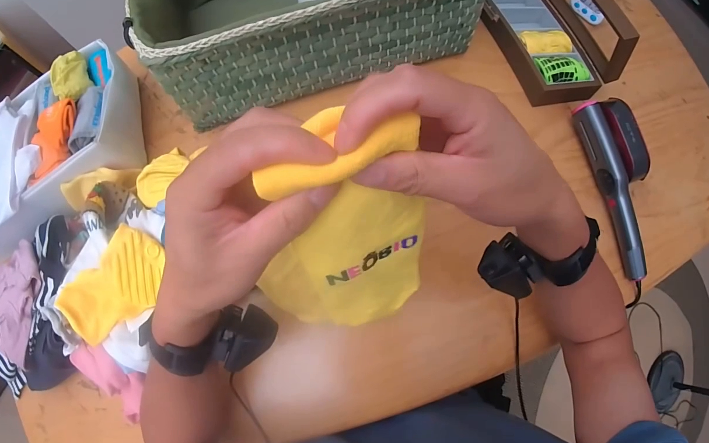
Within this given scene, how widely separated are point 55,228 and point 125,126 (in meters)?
0.168

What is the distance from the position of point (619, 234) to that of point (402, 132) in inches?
16.45

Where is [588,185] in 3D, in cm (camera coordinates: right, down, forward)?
(33.3, -5.8, 43.0)

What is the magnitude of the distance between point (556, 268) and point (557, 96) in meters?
0.306

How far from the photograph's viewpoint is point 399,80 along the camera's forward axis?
0.448ft

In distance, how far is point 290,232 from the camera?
0.168 meters

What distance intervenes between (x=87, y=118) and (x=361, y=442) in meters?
0.485

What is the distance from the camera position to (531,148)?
0.549ft

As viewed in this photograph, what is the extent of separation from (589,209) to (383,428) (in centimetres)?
39.8

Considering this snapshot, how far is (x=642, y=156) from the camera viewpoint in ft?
1.220

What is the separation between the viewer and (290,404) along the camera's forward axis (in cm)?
37.4

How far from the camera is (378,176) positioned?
0.168 metres

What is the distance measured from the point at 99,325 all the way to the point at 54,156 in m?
0.216

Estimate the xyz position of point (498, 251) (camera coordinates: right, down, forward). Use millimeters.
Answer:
(108, 21, 255)

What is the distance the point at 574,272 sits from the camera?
0.235m

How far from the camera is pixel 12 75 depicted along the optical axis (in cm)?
65.1

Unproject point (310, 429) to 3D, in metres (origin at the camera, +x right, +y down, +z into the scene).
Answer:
(-0.048, 0.246, 0.374)

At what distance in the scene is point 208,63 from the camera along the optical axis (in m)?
0.324
